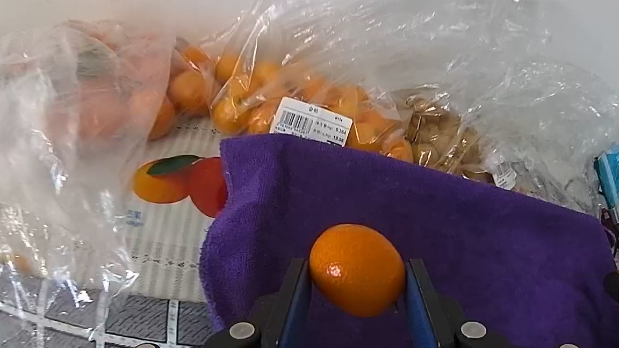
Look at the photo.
Someone behind the camera is looking at the small orange at <189, 91>. Which way should they turn their head to see the smooth orange fruit at <357, 267>, right or left? right
Assuming identical actual sizes, which would cover fewer pixels: the smooth orange fruit at <357, 267> or the small orange at <189, 91>? the small orange
Where should a robot be, left or right of the small orange at <189, 91>, to push it away from the side edge of the picture it's nearest? left
Raising the minimum range of a depth filter until one of the small orange at <189, 91> or the smooth orange fruit at <357, 267> is dropped, which goes first? the smooth orange fruit
